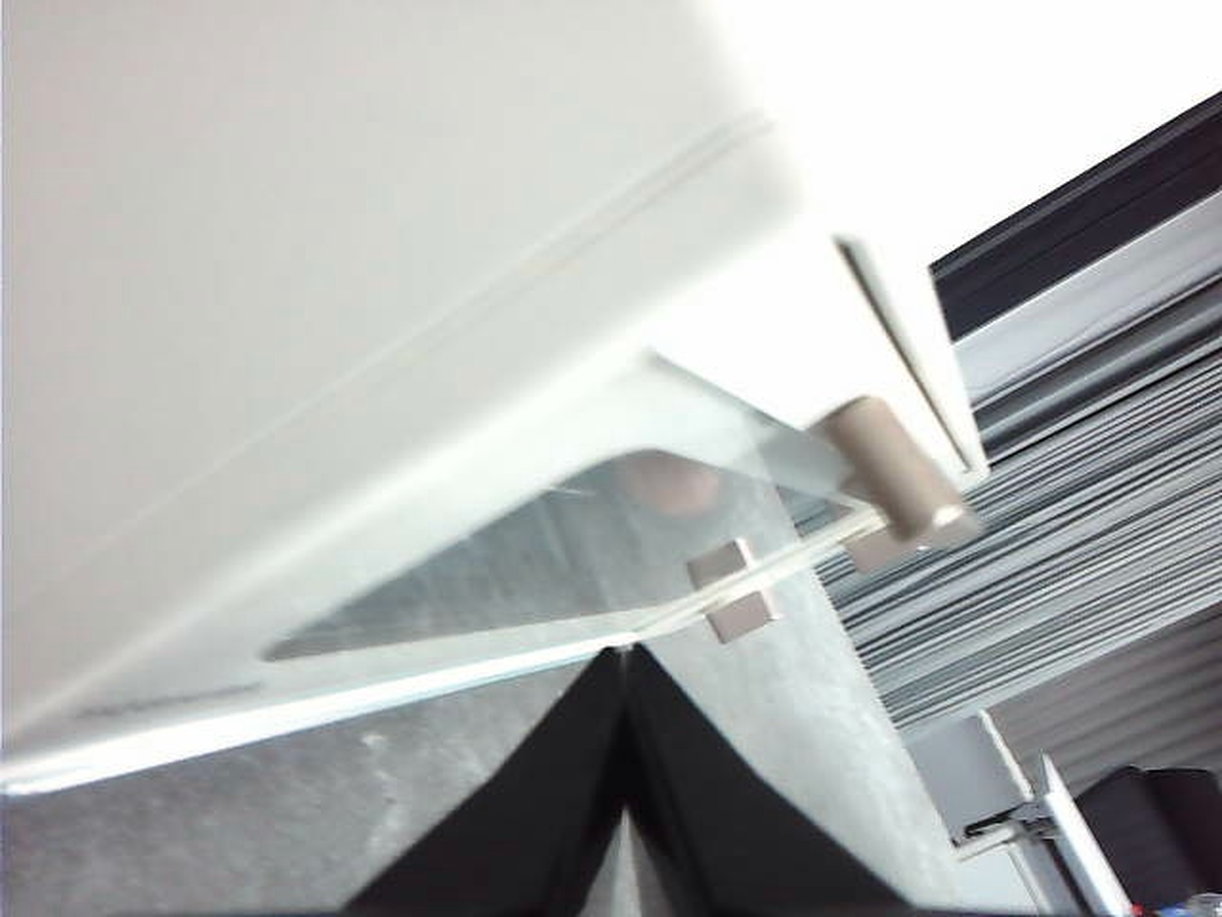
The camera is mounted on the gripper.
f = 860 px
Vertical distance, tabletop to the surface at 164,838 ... 0.0 centimeters.
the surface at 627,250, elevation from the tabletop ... 18.1 centimeters.
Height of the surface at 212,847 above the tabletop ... 0.0 centimeters.
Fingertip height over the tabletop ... 14.6 centimeters.
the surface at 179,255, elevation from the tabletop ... 13.0 centimeters.
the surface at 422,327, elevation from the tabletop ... 15.7 centimeters.
